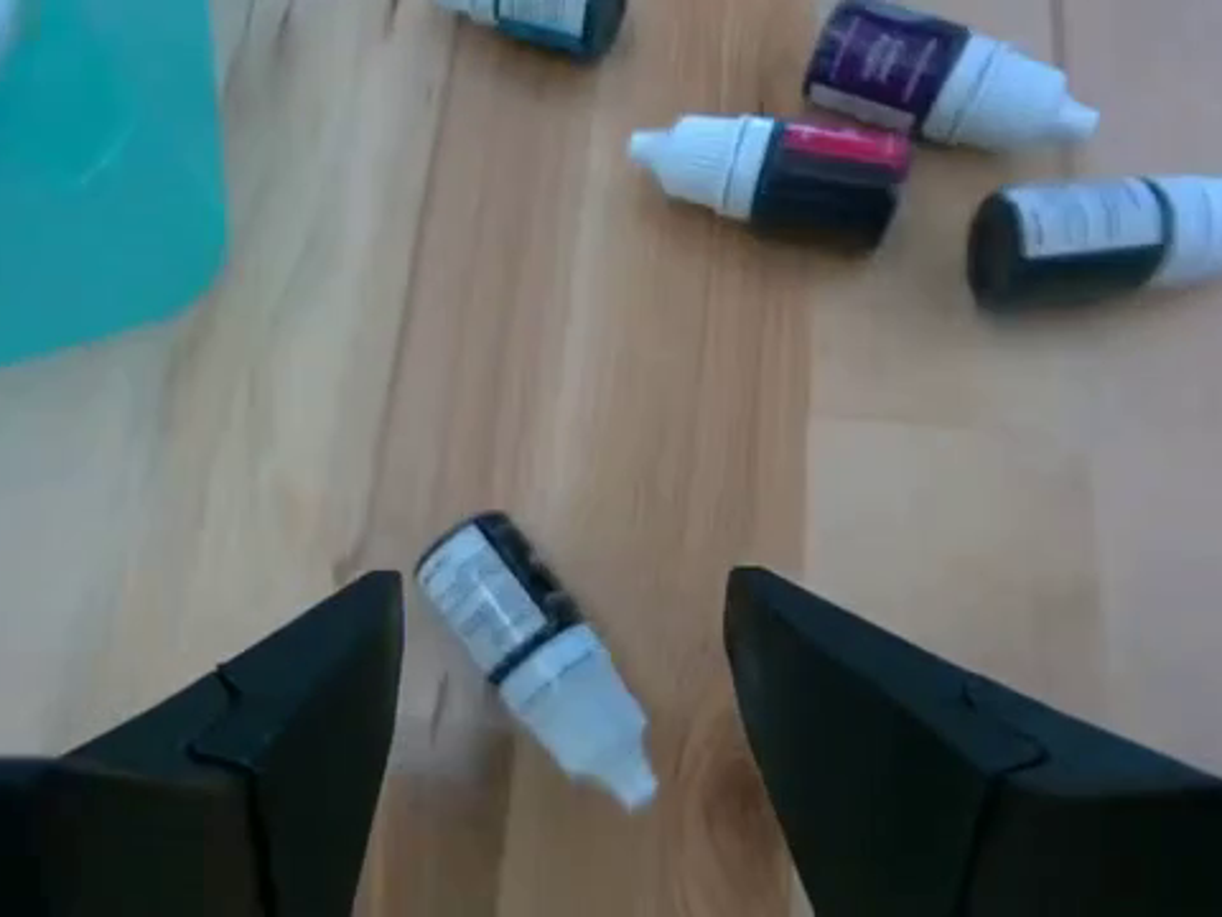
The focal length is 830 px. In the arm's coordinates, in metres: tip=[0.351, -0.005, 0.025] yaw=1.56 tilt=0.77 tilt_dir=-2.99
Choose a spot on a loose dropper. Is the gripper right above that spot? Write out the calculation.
Loose dropper: pixel (530, 650)
Where the gripper would land: (576, 633)
Offset right in the image ≈ -0.007 m
Offset up in the image ≈ -0.002 m
Image right, in the arm's axes = (cos(yaw), sin(yaw)) = (cos(1.56), sin(1.56)) = (0.011, 1.000)
Image up, in the arm's axes = (-sin(yaw), cos(yaw)) = (-1.000, 0.011)
Move = offset right × image right + offset up × image up = -0.007 × (0.011, 1.000) + (-0.002) × (-1.000, 0.011) = (0.002, -0.007) m
Target = tip + move = (0.351, -0.005) + (0.002, -0.007) = (0.353, -0.012) m
Length of the move = √(0.002² + (-0.007)²) = 0.007 m
Lined up (within 0.02 m)? 0.007 < 0.02, so yes
